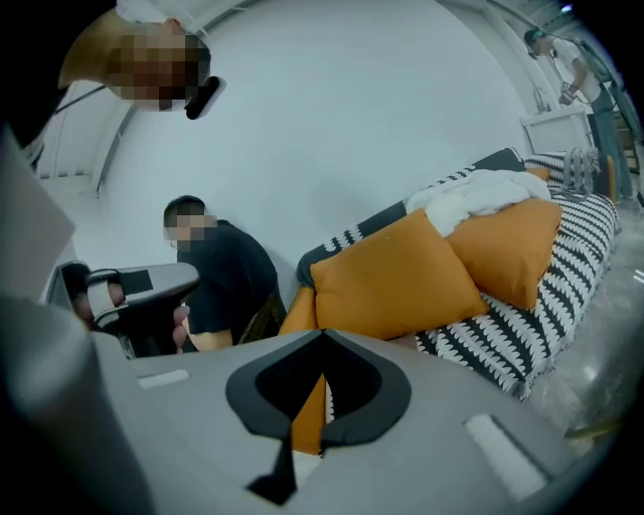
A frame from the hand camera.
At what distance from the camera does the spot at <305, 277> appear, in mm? About 651 mm.
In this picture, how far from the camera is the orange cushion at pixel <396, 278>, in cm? About 36.4 cm.
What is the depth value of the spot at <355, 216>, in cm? About 64.6 cm.
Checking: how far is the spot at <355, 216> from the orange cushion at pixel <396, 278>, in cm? About 36.6 cm.
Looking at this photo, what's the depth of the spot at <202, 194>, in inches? About 26.6 in.
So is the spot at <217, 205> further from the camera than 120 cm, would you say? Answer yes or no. No.
